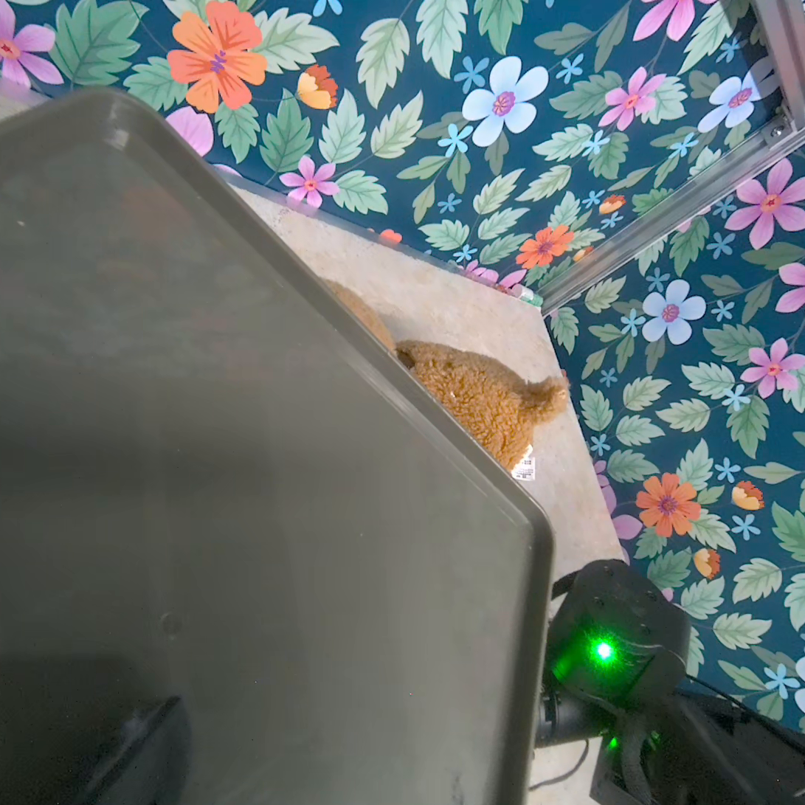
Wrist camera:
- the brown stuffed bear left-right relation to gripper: right
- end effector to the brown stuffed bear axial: 28.7 cm
